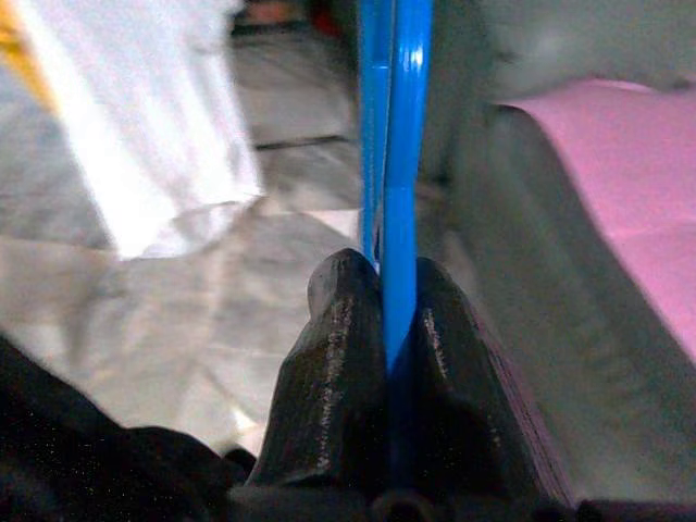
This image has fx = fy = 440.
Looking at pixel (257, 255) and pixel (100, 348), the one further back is pixel (257, 255).
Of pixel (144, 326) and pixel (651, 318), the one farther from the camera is pixel (144, 326).
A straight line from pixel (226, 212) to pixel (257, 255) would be 13.9 cm long.
